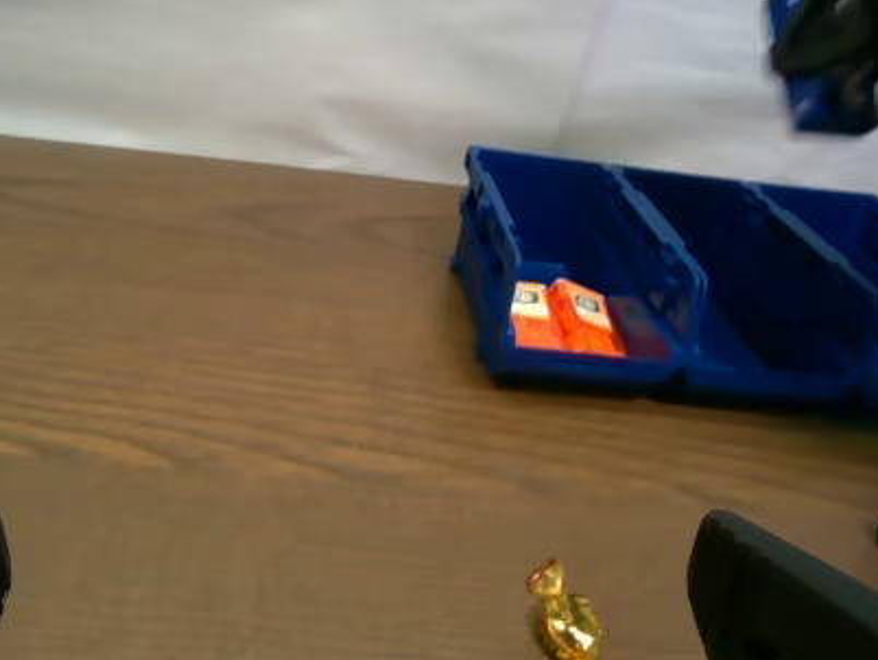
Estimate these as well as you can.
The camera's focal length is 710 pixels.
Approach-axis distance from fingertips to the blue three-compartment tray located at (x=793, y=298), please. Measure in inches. 12.2 inches
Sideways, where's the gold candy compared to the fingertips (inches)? Right: 3.3 inches
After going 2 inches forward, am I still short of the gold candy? Yes
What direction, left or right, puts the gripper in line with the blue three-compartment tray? Right
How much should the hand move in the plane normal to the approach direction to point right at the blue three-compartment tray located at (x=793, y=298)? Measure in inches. Right: 10.4 inches / down: 4.5 inches
